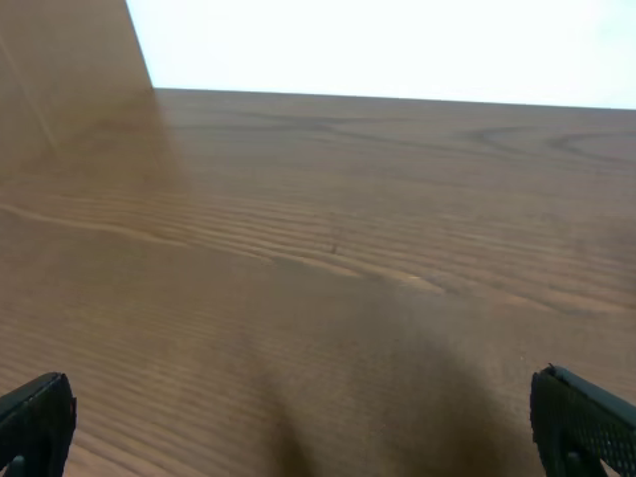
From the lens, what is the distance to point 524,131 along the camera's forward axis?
490 mm

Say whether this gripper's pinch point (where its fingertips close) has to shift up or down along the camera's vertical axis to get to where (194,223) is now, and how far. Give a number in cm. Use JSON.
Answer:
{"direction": "up", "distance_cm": 4.8}

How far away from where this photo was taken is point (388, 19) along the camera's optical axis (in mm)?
537

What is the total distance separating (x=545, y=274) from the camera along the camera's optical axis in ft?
1.04

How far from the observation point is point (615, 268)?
0.32 metres

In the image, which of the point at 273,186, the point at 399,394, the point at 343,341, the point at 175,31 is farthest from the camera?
the point at 175,31

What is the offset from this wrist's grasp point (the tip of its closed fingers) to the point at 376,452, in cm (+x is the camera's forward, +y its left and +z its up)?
(13.5, -3.3, -8.1)

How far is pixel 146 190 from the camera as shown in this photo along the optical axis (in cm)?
46.8

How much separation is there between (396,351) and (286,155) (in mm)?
290

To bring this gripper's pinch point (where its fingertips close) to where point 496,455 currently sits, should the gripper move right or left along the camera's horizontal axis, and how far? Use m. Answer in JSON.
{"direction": "right", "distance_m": 0.095}

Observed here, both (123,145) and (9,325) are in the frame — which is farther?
(123,145)

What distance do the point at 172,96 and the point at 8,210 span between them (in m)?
0.31

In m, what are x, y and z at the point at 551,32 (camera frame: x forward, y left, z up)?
(0.487, -0.267, 0.235)

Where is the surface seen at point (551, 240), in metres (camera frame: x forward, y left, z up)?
(0.347, -0.189, -0.002)

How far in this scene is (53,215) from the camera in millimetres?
444

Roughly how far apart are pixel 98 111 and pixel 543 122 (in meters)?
0.61

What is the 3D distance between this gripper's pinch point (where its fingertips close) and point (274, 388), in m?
0.18

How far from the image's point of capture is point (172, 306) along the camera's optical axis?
12.94 inches

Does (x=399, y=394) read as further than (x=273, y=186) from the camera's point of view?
No

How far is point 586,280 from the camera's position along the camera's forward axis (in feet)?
1.02

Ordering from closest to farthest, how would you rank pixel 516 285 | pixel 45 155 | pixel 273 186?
pixel 516 285, pixel 273 186, pixel 45 155

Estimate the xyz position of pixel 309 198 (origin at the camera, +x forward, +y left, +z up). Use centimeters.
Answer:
(42.5, 0.8, 4.0)

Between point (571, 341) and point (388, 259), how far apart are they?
0.452 ft

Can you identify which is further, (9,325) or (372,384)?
(9,325)

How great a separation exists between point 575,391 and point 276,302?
0.26 m

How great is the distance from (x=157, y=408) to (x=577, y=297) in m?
0.29

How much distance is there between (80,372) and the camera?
0.946 feet
